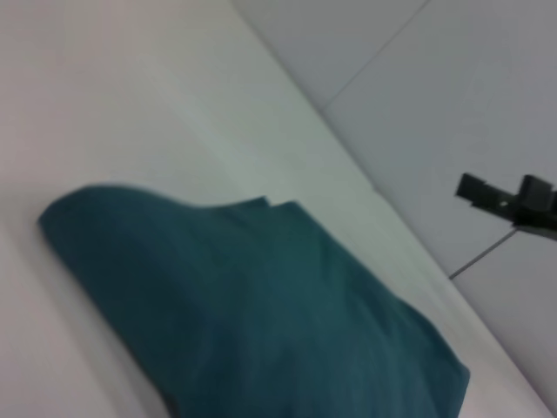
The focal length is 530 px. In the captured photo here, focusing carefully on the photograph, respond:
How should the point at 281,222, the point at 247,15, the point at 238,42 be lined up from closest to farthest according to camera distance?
the point at 281,222 < the point at 238,42 < the point at 247,15

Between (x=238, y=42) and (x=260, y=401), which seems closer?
(x=260, y=401)

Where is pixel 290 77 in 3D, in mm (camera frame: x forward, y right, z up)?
(1029, 35, 263)

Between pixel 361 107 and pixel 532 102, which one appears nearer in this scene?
pixel 532 102

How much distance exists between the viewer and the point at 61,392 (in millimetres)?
206

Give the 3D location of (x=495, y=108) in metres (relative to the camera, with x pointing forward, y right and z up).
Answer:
(0.815, 0.340, 0.159)

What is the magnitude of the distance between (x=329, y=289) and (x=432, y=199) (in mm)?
568

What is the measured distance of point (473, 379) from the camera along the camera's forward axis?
0.579 metres

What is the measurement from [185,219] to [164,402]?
0.297ft

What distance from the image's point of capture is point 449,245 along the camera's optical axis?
0.833 meters

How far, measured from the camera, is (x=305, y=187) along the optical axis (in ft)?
2.030

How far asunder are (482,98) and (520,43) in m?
0.094

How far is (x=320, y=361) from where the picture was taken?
0.262 meters

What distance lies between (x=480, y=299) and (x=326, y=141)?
341 mm

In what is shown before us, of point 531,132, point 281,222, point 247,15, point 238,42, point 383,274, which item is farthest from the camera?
point 247,15

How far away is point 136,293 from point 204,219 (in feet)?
0.220

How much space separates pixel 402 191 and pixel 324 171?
0.213 m

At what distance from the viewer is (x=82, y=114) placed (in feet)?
1.206

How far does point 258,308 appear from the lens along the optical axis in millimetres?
257

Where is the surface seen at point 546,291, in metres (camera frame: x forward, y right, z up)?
(0.755, 0.386, -0.111)

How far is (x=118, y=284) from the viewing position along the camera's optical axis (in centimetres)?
24.6

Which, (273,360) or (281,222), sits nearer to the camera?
(273,360)

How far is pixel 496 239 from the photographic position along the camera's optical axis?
31.39 inches
